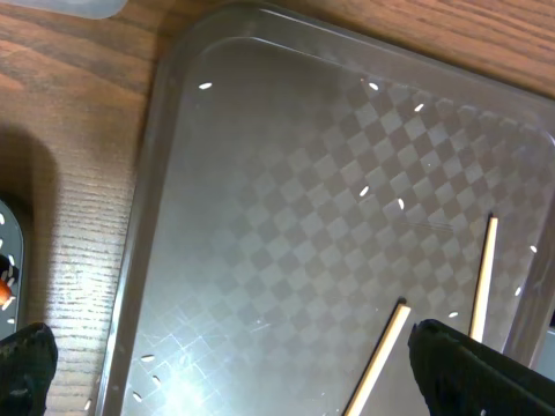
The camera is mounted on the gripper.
The lateral shift required before the jaws line up with the brown tray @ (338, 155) is 6.2 cm to the right.
Counting only the direction the gripper points, the brown tray is ahead of the jaw tips by 14.5 cm.
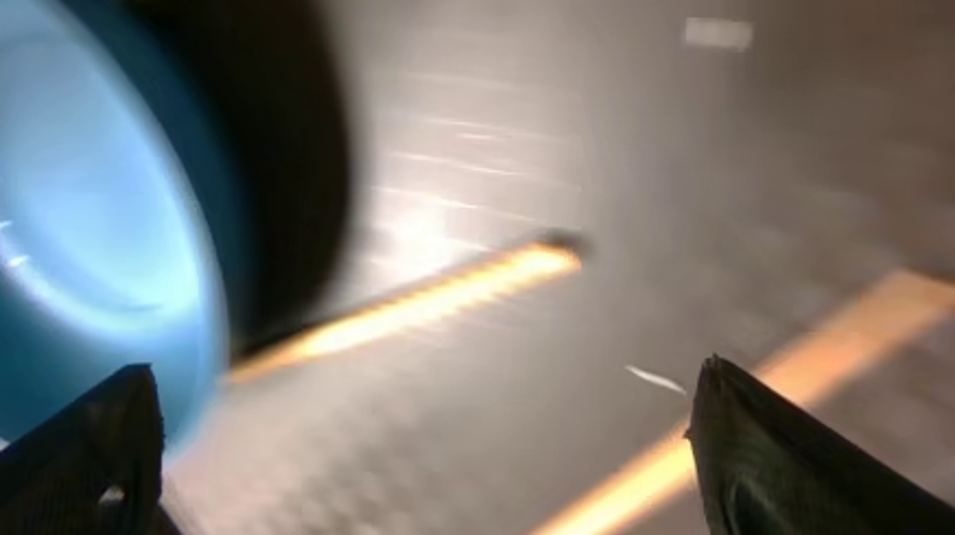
The lateral shift required before the jaws line up with the light-blue bowl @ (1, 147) is 18.1 cm to the left.
Counting only the direction the gripper points, the light-blue bowl is ahead of the jaw tips by 19.5 cm.
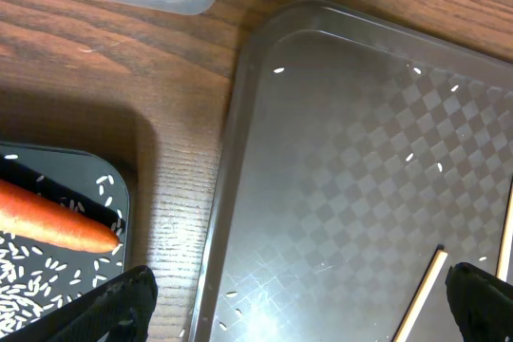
The lateral shift required before the jaws line up with the carrot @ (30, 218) is 14.8 cm to the left.
Counting only the direction the gripper points, the carrot is ahead of the jaw tips by 6.8 cm.
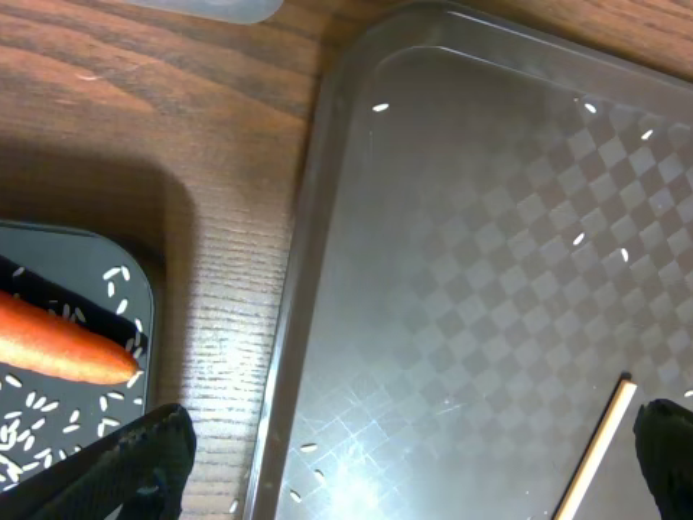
The lateral shift required before the jaws line up with the carrot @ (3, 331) is 14.8 cm to the left.
Counting only the direction the gripper points, the carrot is ahead of the jaw tips by 6.8 cm.
